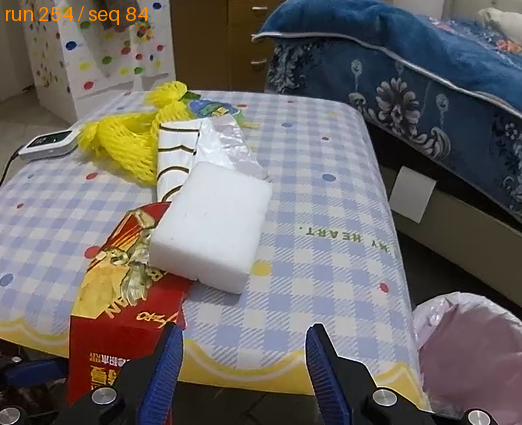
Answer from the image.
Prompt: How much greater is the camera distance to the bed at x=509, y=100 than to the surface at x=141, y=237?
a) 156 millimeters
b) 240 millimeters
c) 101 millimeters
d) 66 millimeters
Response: a)

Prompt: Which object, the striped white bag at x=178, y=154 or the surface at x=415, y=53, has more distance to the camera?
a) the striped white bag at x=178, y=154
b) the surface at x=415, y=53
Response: b)

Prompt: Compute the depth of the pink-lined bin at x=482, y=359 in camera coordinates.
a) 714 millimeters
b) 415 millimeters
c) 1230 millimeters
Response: b)

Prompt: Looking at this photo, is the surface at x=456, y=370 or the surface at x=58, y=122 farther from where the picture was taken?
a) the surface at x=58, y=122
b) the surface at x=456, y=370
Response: a)

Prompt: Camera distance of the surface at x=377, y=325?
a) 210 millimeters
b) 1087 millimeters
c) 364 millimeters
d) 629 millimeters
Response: a)

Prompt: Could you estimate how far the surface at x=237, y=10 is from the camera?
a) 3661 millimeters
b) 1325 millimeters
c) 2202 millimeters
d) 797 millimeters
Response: b)

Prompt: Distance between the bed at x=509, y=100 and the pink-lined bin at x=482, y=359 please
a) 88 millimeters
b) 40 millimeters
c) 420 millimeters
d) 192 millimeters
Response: c)

